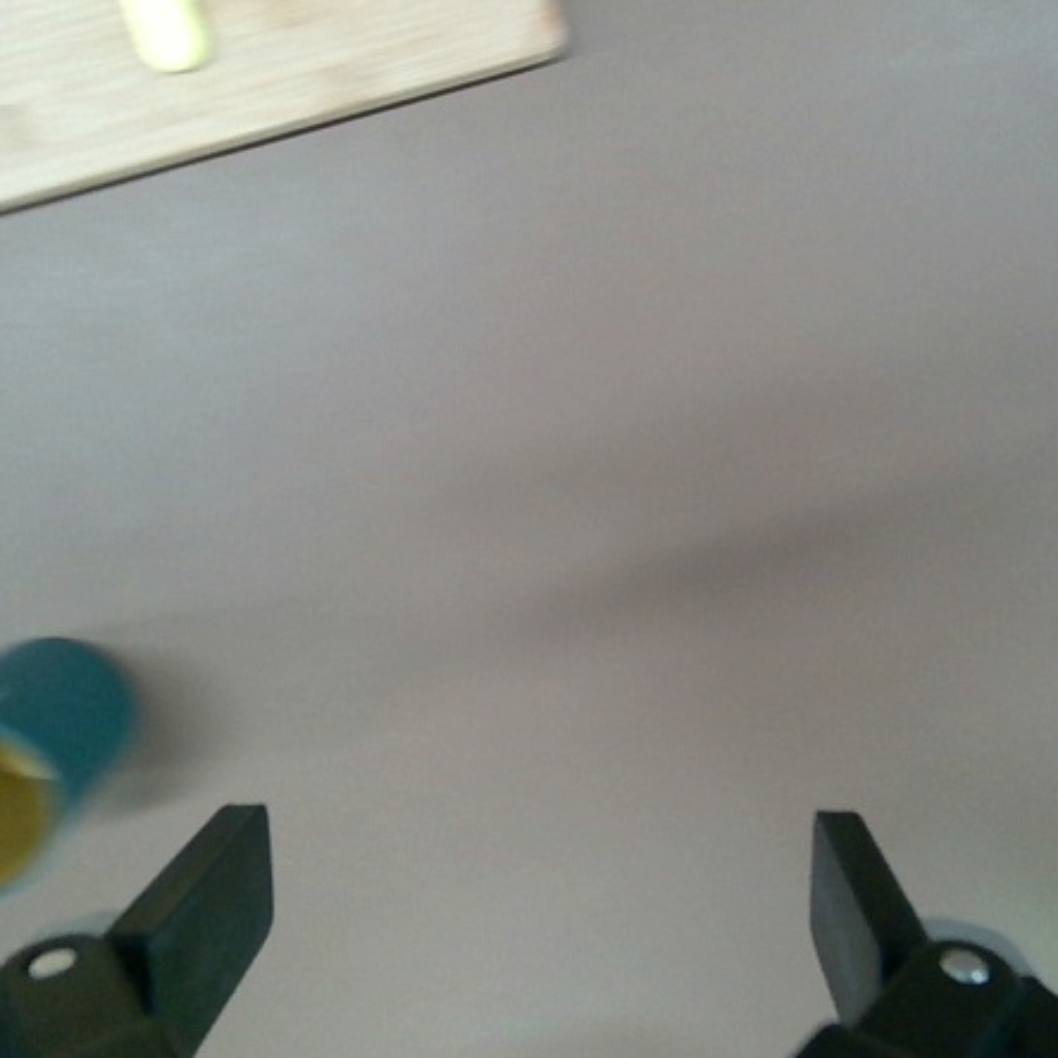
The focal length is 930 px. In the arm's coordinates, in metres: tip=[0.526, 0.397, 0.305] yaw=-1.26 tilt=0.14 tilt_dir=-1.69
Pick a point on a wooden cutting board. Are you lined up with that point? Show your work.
Wooden cutting board: at (325, 39)
Going straight down, the gripper lands at: (509, 509)
Gap right in the image ≈ -0.075 m
Gap up in the image ≈ 0.215 m
Image right, in the arm's axes = (cos(yaw), sin(yaw)) = (cos(-1.26), sin(-1.26)) = (0.306, -0.952)
Image up, in the arm's axes = (-sin(yaw), cos(yaw)) = (0.952, 0.306)
Move = gap right × image right + gap up × image up = -0.075 × (0.306, -0.952) + 0.215 × (0.952, 0.306) = (0.182, 0.137) m
Target = tip + move = (0.526, 0.397) + (0.182, 0.137) = (0.708, 0.534) m
Distance to move = √(0.182² + 0.137²) = 0.228 m
Lined up (within 0.02 m)? 0.228 ≥ 0.02, so no
